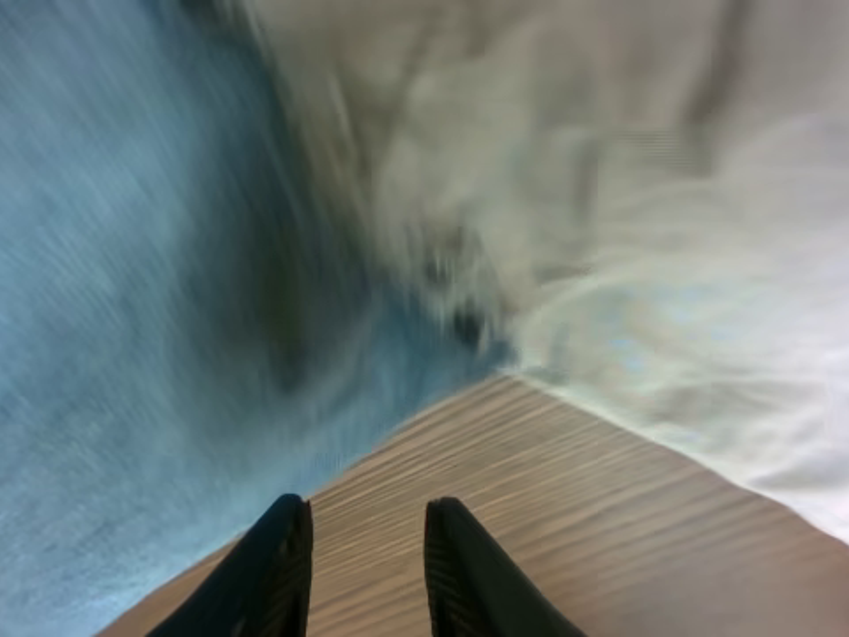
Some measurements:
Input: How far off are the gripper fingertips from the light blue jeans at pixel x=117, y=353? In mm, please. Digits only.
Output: 82
